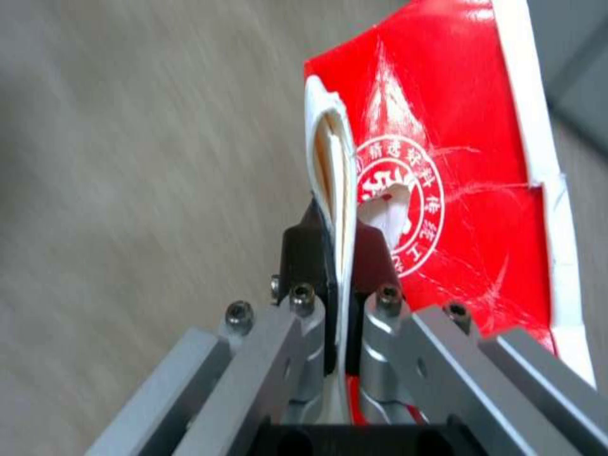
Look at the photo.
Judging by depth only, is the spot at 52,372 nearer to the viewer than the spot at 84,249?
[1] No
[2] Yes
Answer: 2
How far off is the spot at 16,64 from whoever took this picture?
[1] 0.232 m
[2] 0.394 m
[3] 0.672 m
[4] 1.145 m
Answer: 2
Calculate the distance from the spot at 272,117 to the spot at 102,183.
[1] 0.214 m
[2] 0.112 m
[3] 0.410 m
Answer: 1
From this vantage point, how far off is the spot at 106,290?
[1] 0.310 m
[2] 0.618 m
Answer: 1
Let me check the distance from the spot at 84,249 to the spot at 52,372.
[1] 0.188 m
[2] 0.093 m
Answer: 2
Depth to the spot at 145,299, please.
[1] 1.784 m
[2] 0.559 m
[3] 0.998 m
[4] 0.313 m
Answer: 4
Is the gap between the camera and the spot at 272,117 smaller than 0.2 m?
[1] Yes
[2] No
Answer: 2
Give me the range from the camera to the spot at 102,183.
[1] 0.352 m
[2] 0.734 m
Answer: 1
